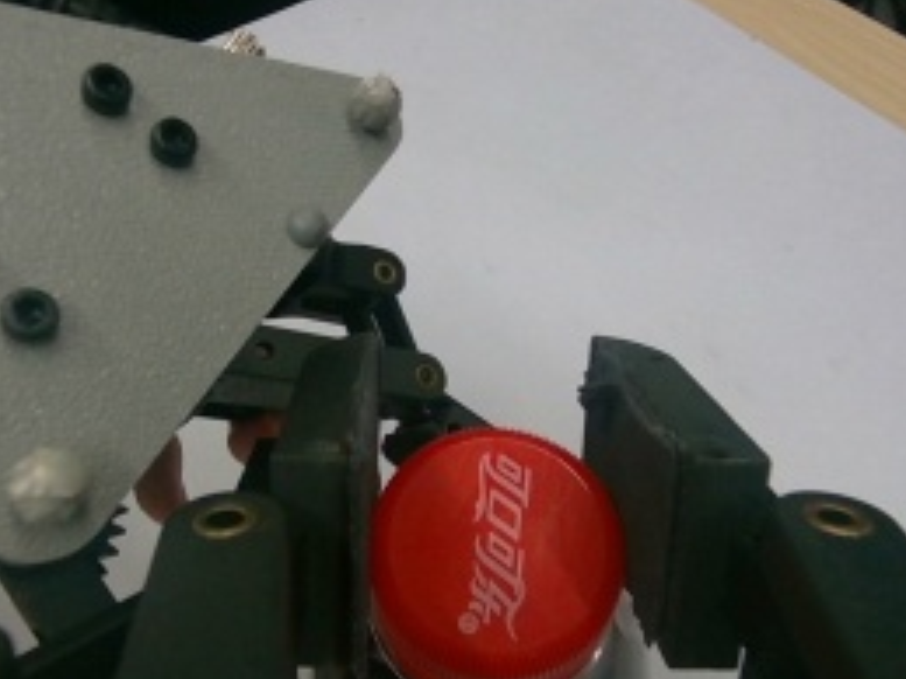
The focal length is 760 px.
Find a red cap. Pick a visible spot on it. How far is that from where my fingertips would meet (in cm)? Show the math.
Where the fingertips would meet: pixel (474, 396), depth ≈ 11.2 cm
Red cap: pixel (498, 561), depth ≈ 9.2 cm
Forward = object depth - fingertip depth = 9.2 - 11.2 = -2.0 cm
Right of the fingertips ≈ 0.1 cm
Down from the fingertips ≈ 1.9 cm
Distance = √(forward² + right² + down²) = √((-2.0)² + 0.1² + 1.9²) = 2.8 cm
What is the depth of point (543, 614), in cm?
9.0
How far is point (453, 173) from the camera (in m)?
0.394
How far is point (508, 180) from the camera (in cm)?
38.8
